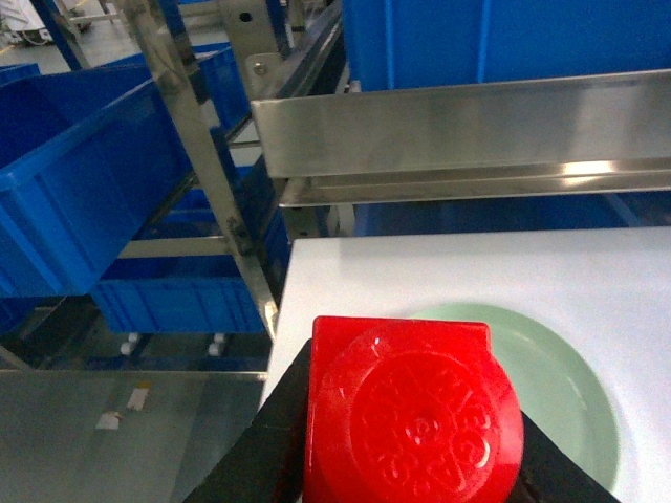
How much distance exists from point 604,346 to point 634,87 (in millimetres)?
206

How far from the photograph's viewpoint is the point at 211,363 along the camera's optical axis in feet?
3.068

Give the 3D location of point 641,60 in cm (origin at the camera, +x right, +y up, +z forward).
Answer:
(21.0, 14.2, 29.5)

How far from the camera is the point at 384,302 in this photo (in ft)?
1.345

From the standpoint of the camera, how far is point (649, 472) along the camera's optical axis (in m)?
0.288

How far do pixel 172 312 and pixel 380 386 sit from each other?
0.985 m

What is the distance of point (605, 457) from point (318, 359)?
306mm

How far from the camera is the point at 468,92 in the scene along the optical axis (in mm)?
313

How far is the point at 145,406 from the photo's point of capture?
1177 mm

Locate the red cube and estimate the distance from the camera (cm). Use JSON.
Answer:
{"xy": [409, 414], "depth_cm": 6.1}

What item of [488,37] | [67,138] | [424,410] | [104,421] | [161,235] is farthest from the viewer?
[104,421]

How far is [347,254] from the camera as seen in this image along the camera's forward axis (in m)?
0.464

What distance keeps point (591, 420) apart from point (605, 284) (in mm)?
149

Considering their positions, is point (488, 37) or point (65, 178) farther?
point (65, 178)

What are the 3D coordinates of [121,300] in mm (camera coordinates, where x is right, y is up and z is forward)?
(-503, -90, 945)

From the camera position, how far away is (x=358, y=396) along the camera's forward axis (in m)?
0.061

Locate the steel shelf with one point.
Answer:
(461, 137)

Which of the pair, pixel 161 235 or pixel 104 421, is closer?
pixel 161 235

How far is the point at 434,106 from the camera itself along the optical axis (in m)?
0.322
